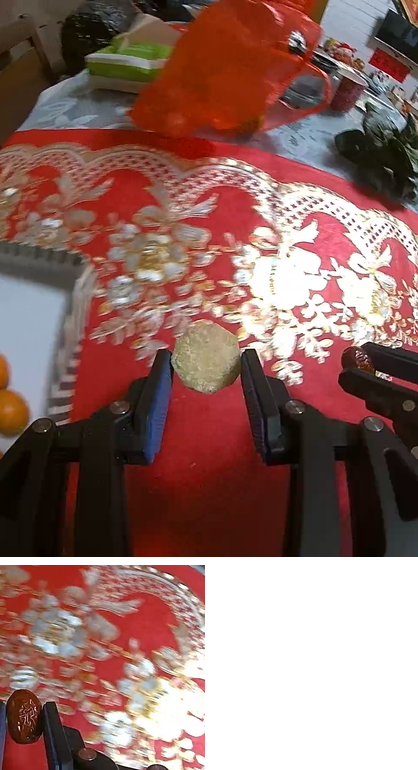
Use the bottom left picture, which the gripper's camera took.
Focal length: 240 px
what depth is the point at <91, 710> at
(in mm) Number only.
181
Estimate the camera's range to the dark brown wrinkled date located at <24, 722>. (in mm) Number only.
109
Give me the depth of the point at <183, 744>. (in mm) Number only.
181
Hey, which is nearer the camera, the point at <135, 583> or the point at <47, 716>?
point at <47, 716>
